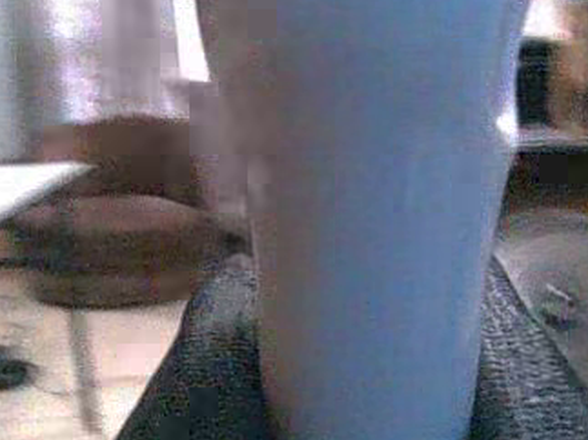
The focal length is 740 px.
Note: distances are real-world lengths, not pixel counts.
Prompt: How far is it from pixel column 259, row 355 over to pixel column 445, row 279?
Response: Around 0.018 meters.

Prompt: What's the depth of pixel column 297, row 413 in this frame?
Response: That's 0.061 meters.

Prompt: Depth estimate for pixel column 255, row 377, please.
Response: I'd say 0.064 meters.

